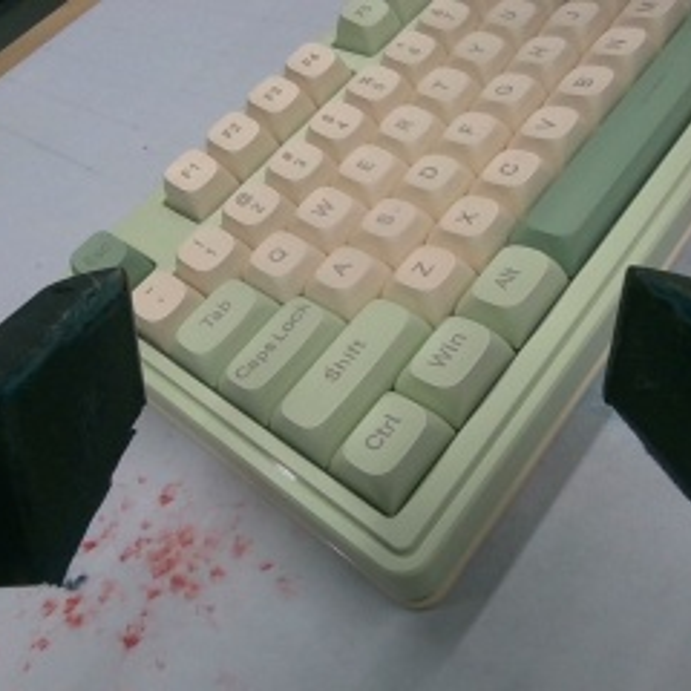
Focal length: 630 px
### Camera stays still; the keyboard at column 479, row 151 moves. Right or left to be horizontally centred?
left

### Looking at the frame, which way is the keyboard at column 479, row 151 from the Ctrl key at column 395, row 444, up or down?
up

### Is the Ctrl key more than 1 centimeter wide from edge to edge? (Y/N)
Y

